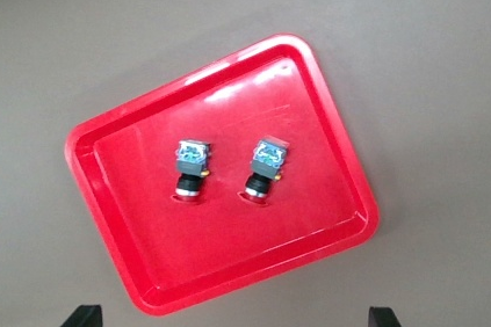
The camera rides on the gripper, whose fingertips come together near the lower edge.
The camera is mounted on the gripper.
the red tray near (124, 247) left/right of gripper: left
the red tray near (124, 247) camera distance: 57.5 cm
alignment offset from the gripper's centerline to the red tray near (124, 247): 17.1 cm to the left and 10.3 cm down
